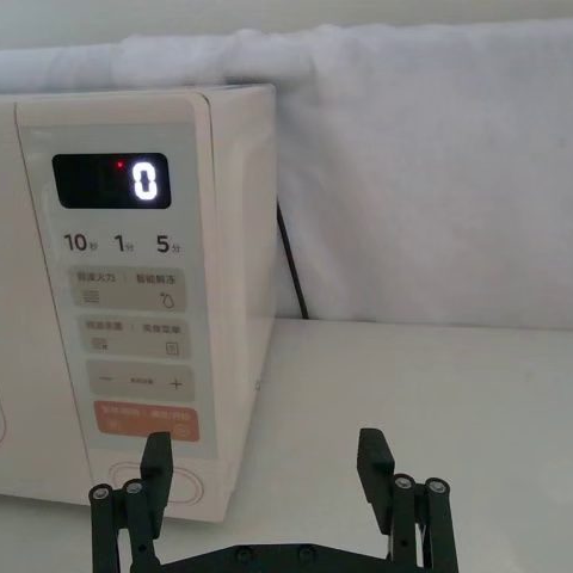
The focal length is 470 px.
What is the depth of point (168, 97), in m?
0.187
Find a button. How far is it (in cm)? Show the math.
Pixel: (124, 418)
Endpoints: (96, 415), (198, 425)
Size in pixels = √((198 - 96)² + (425 - 415)²) = 102 px
Actual size ≈ 5.8 cm
Depth = focal length · actual size / size in pixels = 470 · 5.8 / 102 = 26.7 cm
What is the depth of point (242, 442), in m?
0.330
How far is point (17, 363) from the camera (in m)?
0.255
